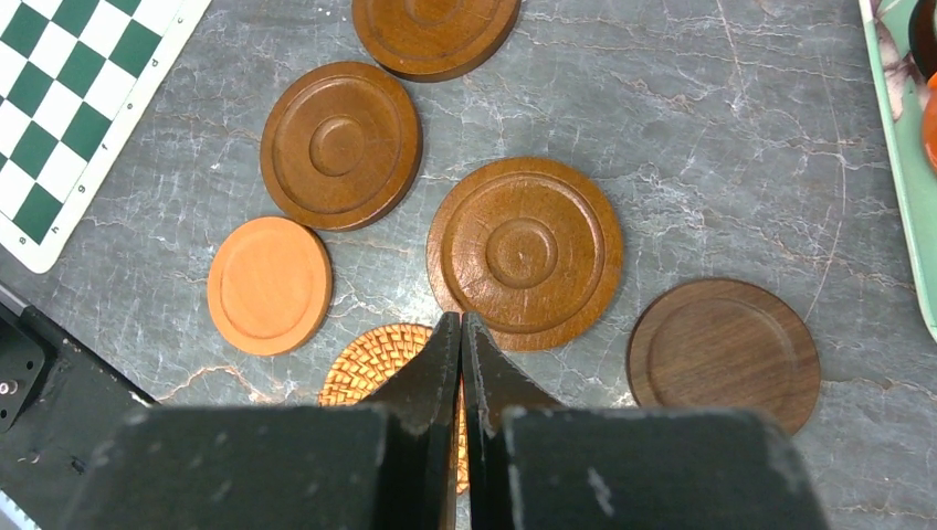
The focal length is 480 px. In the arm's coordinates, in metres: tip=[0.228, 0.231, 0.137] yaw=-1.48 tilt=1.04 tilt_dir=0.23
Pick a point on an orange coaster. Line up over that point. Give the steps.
Orange coaster: at (271, 269)
Where the gripper would land: (515, 327)
Error right in the picture ~ -0.157 m
Error up in the picture ~ 0.036 m
Picture right, in the arm's axes = (cos(yaw), sin(yaw)) = (cos(-1.48), sin(-1.48)) = (0.091, -0.996)
Picture up, in the arm's axes = (-sin(yaw), cos(yaw)) = (0.996, 0.091)
Move = error right * picture right + error up * picture up = -0.157 * (0.091, -0.996) + 0.036 * (0.996, 0.091) = (0.022, 0.160) m
Goal = tip + move = (0.228, 0.231) + (0.022, 0.160) = (0.250, 0.391) m
Distance to move = sqrt(0.022**2 + 0.160**2) = 0.162 m
Lined up to begin with (within 0.02 m)? 0.162 >= 0.02, so no
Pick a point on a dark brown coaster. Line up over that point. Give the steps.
Dark brown coaster: at (720, 350)
Where the gripper would land: (515, 327)
Error right in the picture ~ 0.105 m
Error up in the picture ~ -0.013 m
Picture right, in the arm's axes = (cos(yaw), sin(yaw)) = (cos(-1.48), sin(-1.48)) = (0.091, -0.996)
Picture up, in the arm's axes = (-sin(yaw), cos(yaw)) = (0.996, 0.091)
Move = error right * picture right + error up * picture up = 0.105 * (0.091, -0.996) + (-0.013) * (0.996, 0.091) = (-0.003, -0.106) m
Goal = tip + move = (0.228, 0.231) + (-0.003, -0.106) = (0.225, 0.125) m
Distance to move = sqrt((-0.003)**2 + (-0.106)**2) = 0.106 m
Lined up to begin with (within 0.02 m)? 0.106 >= 0.02, so no
